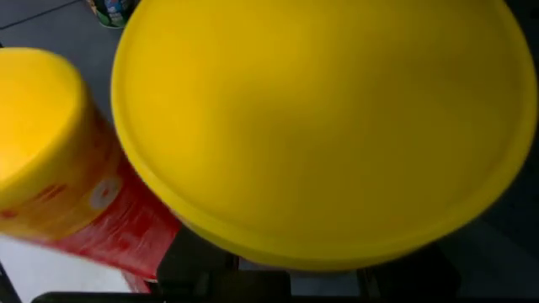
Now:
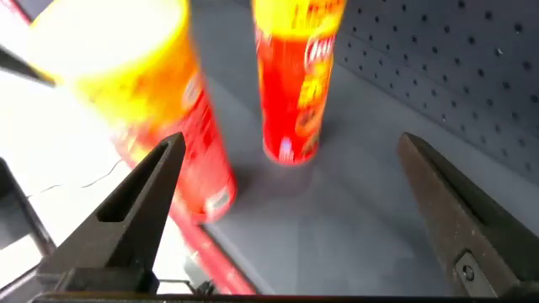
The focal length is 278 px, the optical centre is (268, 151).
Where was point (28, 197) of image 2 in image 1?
out of view
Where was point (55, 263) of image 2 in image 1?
on the gripper
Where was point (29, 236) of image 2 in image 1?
out of view
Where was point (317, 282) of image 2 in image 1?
out of view
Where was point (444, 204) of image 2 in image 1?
on the gripper
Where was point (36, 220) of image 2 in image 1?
out of view
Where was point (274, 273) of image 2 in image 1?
out of view
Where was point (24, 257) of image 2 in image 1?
out of view
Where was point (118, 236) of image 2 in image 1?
on the gripper
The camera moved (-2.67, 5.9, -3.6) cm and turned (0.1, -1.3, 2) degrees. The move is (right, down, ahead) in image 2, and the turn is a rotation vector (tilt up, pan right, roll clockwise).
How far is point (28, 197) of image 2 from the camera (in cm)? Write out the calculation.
Same point in image 1: out of view, so can't triangulate
Depth by eye ~ 45.9 cm
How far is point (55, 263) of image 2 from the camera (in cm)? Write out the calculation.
Same point in image 1: it moves with the camera, so can't triangulate
Depth by eye ~ 6.3 cm
